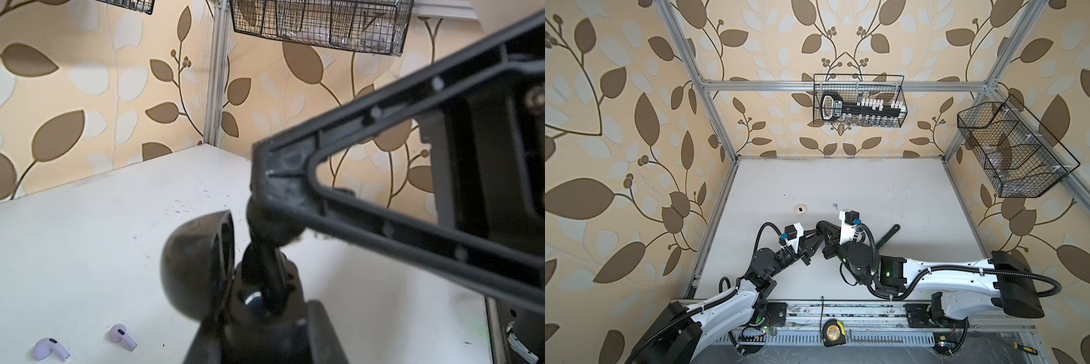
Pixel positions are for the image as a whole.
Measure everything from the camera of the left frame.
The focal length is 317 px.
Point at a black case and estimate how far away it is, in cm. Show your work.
Pixel: (199, 267)
Endpoints: (164, 244), (227, 272)
Span in the image = √((227 − 164)² + (272 − 244)²) = 69 px
True span ≈ 1.9 cm
Depth = focal length × true span / span in the image = 317 × 1.9 / 69 = 8.7 cm
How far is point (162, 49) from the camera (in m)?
0.770
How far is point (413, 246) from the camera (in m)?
0.071
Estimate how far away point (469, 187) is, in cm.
9.0
